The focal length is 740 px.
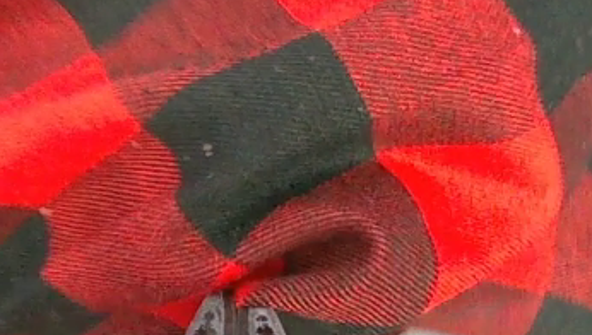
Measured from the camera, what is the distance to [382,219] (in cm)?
14.2

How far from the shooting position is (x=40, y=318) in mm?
170

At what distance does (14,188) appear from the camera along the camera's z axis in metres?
0.16

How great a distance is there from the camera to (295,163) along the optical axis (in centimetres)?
14.0

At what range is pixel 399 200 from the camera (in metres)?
0.14

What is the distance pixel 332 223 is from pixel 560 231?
0.237ft

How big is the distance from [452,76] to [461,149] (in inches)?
0.57

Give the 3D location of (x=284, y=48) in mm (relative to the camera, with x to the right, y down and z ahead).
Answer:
(-2, -23, 144)

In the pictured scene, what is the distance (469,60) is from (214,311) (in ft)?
0.22

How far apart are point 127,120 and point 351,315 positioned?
58 millimetres

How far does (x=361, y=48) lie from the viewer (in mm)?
142

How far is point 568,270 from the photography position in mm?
184

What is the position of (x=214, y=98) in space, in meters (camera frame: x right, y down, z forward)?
(-0.016, -0.013, 0.142)

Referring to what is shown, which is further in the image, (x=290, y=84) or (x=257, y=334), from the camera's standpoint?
(x=290, y=84)

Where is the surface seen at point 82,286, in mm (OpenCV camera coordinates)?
(-47, 26, 159)

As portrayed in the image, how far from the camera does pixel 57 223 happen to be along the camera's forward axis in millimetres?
157

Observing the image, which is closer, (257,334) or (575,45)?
(257,334)

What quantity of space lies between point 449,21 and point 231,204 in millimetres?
55

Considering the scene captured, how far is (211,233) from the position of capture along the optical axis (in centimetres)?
14.4

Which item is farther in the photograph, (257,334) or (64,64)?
(64,64)

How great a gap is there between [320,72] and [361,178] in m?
0.02
